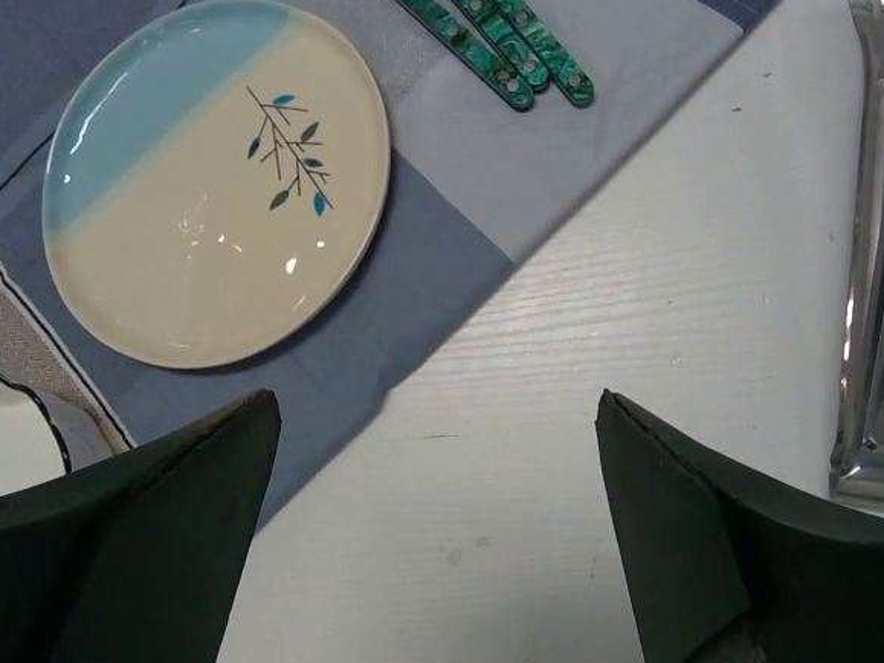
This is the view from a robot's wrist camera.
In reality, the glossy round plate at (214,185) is 209 mm wide.
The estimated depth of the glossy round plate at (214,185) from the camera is 324 mm.
